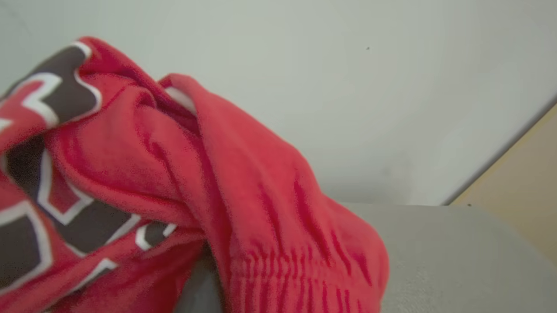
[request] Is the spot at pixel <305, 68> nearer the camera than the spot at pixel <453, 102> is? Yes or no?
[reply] Yes.
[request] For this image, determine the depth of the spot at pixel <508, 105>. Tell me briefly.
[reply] About 77.5 cm.
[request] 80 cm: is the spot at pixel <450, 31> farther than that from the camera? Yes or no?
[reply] No.
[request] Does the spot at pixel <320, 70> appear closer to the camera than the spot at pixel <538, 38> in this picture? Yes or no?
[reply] Yes.
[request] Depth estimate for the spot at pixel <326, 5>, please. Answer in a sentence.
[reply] The spot at pixel <326, 5> sits about 45.1 cm away.
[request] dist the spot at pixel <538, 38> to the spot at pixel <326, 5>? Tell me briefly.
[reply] Roughly 51.4 cm in a straight line.
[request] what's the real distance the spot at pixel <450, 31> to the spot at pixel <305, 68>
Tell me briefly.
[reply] Approximately 28.0 cm.
